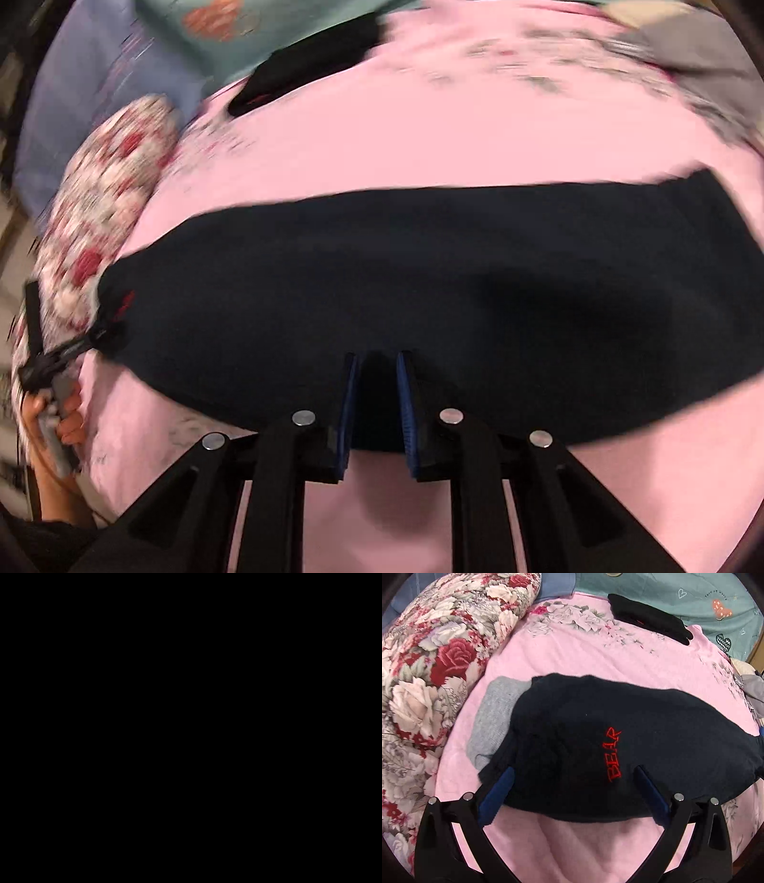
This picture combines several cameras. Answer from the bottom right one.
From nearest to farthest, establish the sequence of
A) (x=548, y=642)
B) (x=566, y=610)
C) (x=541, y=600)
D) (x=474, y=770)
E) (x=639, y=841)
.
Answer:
(x=639, y=841), (x=474, y=770), (x=548, y=642), (x=566, y=610), (x=541, y=600)

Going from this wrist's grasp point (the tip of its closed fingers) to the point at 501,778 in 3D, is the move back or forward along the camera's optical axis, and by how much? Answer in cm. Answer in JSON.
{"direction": "back", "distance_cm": 4.0}

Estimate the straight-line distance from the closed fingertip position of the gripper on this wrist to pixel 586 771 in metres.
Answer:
0.019

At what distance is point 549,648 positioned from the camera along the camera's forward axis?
9.06 inches

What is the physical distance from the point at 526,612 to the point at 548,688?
32.2cm

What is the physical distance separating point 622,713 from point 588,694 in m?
0.040

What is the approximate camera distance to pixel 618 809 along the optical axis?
0.109m

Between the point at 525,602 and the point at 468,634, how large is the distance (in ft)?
0.636

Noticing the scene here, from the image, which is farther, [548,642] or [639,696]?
[548,642]

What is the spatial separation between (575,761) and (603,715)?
5.2 cm

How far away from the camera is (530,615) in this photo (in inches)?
11.34

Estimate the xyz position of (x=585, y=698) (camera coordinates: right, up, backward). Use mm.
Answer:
(13, 27, -142)

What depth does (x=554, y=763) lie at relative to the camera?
0.116 metres

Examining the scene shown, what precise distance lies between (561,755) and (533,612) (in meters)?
0.394

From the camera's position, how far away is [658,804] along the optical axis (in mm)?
68

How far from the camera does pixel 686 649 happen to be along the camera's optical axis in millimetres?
291

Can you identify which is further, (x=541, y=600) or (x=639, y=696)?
(x=541, y=600)

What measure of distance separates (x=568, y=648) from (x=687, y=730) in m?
0.228

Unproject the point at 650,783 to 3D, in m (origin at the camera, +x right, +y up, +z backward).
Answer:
(0.053, -0.039, -0.084)

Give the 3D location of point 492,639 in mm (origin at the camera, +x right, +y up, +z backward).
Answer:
(-129, 139, -181)

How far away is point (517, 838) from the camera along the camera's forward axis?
0.095m

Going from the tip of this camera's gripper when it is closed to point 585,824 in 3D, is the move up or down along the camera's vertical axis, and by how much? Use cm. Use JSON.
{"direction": "down", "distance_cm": 5.2}

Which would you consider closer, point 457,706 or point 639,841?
point 639,841

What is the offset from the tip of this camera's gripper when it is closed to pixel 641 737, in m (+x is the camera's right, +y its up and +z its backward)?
(0.069, 0.023, -0.006)

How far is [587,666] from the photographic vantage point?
0.703 ft

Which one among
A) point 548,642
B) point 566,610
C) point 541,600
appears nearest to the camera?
point 548,642

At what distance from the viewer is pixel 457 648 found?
0.124m
